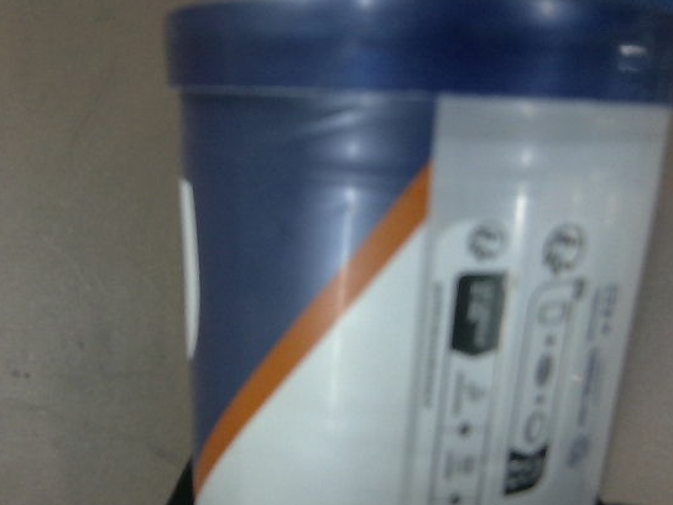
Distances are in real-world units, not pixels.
The point at column 658, row 293 and the point at column 129, row 241 sit about 13.4 cm from each other.
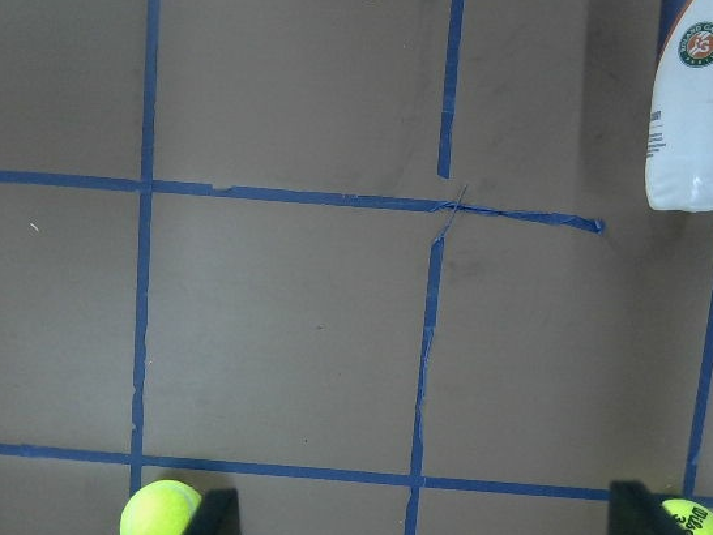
The point at column 297, row 52 and the point at column 251, row 101 sit about 5.4 cm from each other.
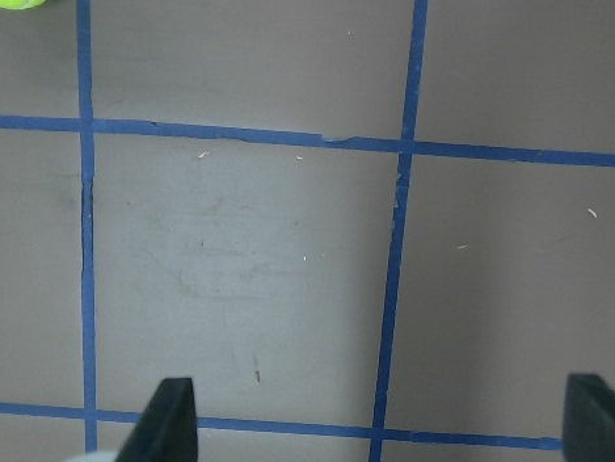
The point at column 576, row 134 and the point at column 171, row 53 sit about 31.0 cm from each other.
